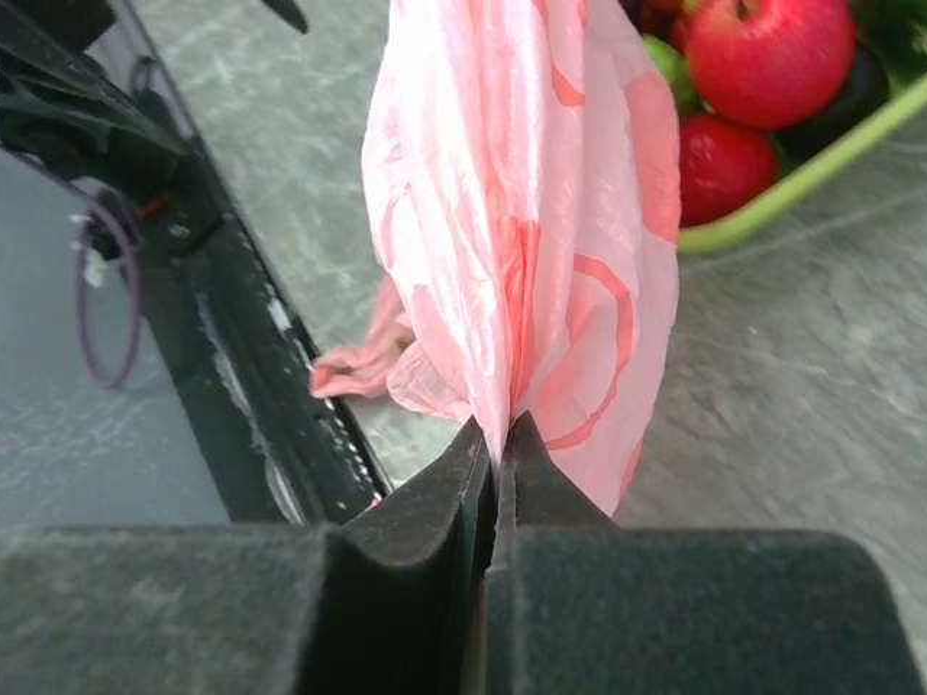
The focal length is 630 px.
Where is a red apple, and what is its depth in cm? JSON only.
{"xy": [769, 47], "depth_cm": 28.9}
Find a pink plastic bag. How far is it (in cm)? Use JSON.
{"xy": [522, 144], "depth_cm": 14.3}
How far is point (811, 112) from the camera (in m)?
0.317
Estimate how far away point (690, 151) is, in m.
0.338
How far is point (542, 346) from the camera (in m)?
0.137
